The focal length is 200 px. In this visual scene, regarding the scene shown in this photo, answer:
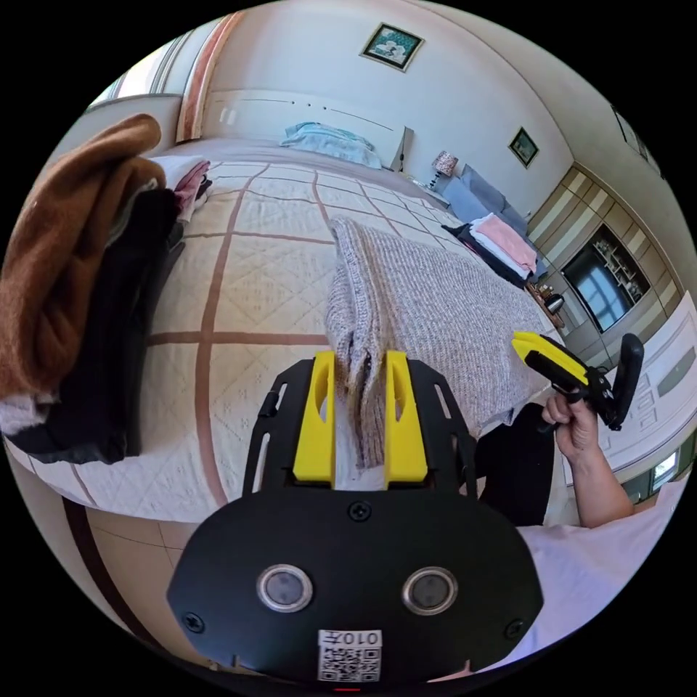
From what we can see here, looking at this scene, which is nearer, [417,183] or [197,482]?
[197,482]

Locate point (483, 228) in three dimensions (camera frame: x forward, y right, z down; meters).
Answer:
(0.645, 0.548, -0.531)

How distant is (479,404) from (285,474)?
0.24m

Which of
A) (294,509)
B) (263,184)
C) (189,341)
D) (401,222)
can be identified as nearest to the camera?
(294,509)

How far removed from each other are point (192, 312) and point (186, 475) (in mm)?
158

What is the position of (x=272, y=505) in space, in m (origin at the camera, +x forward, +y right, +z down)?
(0.046, -0.023, 0.043)

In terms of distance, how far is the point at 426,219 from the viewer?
0.69m

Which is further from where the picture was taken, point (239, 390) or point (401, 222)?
point (401, 222)

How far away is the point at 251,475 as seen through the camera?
0.06m

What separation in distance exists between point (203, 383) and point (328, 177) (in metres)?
0.85

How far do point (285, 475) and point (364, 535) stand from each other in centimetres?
3.3

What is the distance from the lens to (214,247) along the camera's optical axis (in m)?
0.23

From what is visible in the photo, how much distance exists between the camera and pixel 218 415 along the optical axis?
145 millimetres

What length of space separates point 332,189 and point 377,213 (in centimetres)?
17.7

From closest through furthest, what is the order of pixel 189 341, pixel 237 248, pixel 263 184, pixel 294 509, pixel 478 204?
pixel 294 509, pixel 189 341, pixel 237 248, pixel 263 184, pixel 478 204

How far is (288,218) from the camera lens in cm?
33.0

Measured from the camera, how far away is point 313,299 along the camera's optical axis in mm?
235

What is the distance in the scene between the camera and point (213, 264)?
21.2 centimetres

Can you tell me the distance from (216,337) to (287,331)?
72 millimetres

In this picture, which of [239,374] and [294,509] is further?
[239,374]

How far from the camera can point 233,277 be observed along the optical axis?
0.21 metres

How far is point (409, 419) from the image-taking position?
3.13 inches

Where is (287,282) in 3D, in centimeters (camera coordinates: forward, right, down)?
(23.6, -8.0, -9.0)
